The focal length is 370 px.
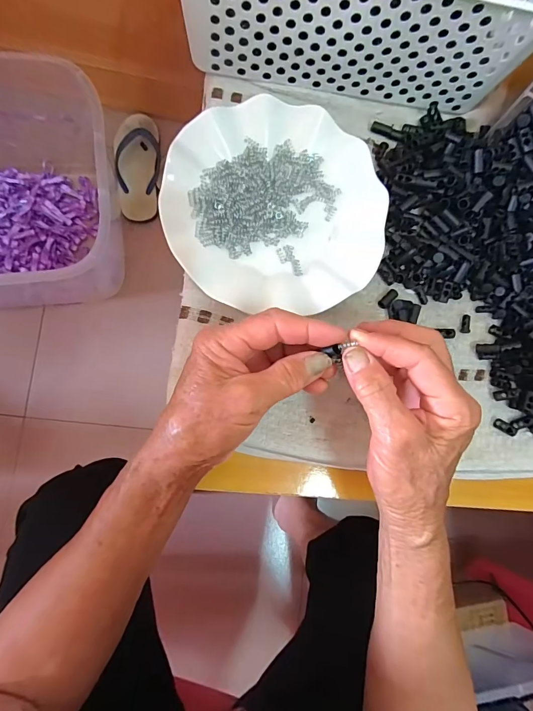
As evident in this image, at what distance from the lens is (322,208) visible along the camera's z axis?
0.331 meters

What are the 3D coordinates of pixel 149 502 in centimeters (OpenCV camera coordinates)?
(-7.5, 9.4, 23.9)

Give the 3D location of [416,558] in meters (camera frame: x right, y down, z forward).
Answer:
(0.099, 0.134, 0.246)

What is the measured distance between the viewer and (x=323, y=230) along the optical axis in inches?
12.98

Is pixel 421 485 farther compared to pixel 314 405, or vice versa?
pixel 314 405

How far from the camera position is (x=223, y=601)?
2.493 feet

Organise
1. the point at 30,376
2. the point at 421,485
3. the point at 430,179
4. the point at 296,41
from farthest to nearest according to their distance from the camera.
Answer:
1. the point at 30,376
2. the point at 430,179
3. the point at 296,41
4. the point at 421,485

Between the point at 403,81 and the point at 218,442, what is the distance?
0.342 metres

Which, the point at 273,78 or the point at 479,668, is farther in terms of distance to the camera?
the point at 479,668

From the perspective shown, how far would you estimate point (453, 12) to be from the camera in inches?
10.31

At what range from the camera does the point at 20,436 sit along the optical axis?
0.725 metres

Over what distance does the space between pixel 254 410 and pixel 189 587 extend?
2.307 ft

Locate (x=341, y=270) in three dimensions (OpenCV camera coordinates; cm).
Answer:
(6.4, -7.3, 31.8)

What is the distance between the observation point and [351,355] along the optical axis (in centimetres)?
23.9

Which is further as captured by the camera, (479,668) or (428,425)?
(479,668)

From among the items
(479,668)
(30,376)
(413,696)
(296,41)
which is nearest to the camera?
(413,696)

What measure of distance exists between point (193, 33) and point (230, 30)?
0.034 m

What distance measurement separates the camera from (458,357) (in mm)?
337

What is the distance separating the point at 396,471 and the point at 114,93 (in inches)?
34.87

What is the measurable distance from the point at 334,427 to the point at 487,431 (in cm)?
14.1

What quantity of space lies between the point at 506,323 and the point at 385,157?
0.612 ft

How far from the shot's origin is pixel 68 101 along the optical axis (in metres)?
0.776

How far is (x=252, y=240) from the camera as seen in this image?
316mm
